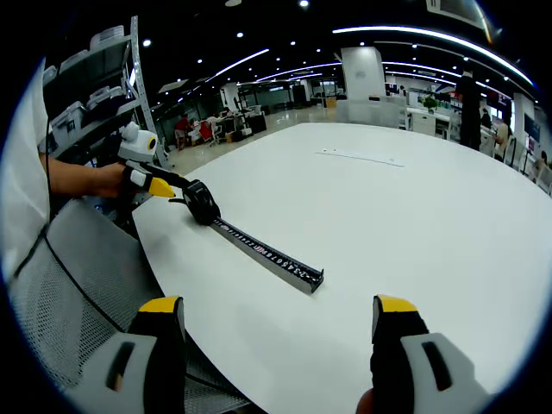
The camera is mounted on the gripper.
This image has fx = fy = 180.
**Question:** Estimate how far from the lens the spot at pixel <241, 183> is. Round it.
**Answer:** 50 centimeters

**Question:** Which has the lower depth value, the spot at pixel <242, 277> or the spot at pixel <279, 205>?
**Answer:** the spot at pixel <242, 277>

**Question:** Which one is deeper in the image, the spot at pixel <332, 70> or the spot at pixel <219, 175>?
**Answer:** the spot at pixel <332, 70>

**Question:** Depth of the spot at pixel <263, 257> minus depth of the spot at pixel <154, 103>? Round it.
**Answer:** -421 centimeters

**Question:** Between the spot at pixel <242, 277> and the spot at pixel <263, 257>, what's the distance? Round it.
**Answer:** 4 centimeters

